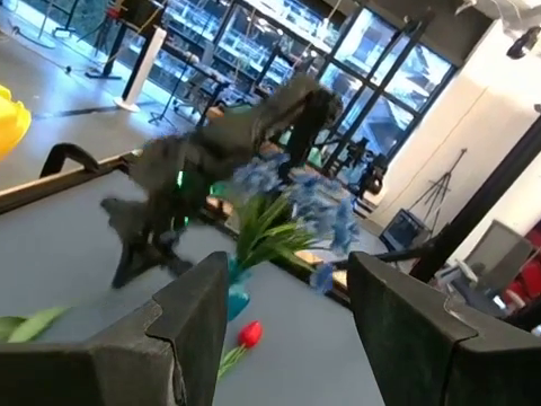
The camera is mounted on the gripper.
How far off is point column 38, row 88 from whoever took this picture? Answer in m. Approx. 3.071 m.
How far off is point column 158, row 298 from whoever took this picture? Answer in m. Approx. 0.073 m.
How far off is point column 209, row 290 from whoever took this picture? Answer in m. Approx. 0.078 m.
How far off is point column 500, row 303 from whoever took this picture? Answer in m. Approx. 3.369 m.
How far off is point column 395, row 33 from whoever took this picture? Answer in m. Approx. 4.500 m.
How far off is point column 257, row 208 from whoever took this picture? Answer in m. Approx. 0.463 m.
